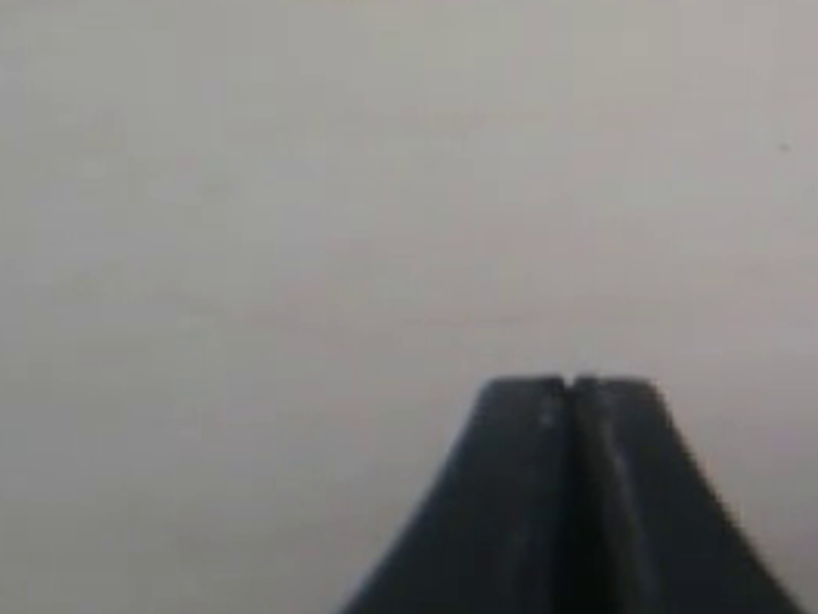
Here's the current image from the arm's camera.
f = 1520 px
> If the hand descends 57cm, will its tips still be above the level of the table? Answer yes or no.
no
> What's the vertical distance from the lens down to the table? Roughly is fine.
It's 40cm up.
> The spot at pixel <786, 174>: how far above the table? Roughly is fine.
Its height is 0cm.
